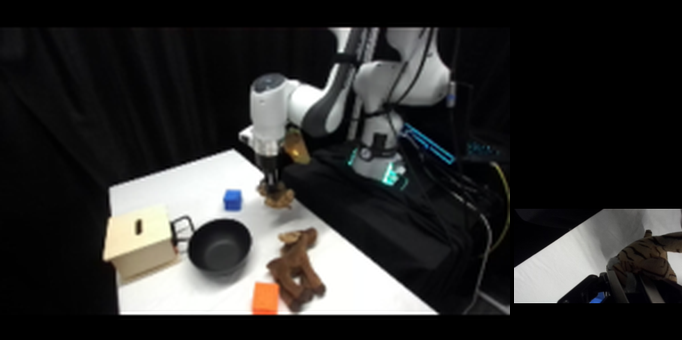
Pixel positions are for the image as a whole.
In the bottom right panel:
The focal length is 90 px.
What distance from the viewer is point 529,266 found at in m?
0.305

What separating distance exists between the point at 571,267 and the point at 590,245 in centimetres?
9.6

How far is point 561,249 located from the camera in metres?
0.269

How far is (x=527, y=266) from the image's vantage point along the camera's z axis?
0.308 meters

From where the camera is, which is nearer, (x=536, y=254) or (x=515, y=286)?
(x=536, y=254)

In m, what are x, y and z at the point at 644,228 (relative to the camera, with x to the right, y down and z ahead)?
(0.111, -0.068, 0.217)

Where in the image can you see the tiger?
(645, 258)

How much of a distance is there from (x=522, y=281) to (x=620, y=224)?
15.20 inches

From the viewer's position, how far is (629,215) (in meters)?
0.215

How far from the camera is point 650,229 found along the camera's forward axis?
215 millimetres

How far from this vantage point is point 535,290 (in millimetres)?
333

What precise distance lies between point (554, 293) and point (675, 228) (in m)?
0.404

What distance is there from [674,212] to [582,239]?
0.727 ft

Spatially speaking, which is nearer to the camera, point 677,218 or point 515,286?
point 677,218

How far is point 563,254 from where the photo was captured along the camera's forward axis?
0.894 ft

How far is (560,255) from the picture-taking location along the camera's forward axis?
27.5 cm

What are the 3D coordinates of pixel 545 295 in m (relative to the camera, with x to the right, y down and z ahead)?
(-0.192, 0.140, 0.331)

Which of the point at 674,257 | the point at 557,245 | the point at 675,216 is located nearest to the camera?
the point at 675,216
